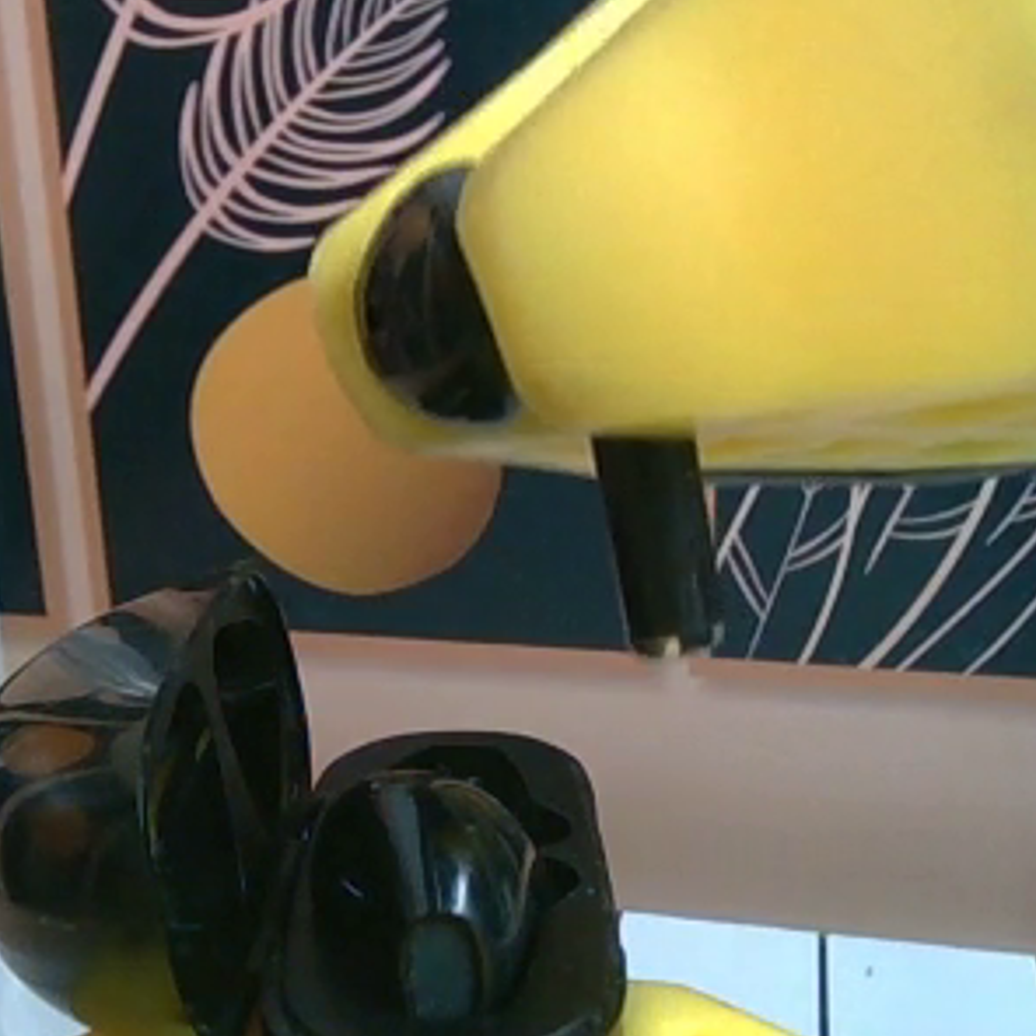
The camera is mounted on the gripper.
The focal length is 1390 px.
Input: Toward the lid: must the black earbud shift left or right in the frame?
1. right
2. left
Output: 2. left
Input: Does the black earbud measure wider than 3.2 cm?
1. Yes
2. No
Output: 2. No
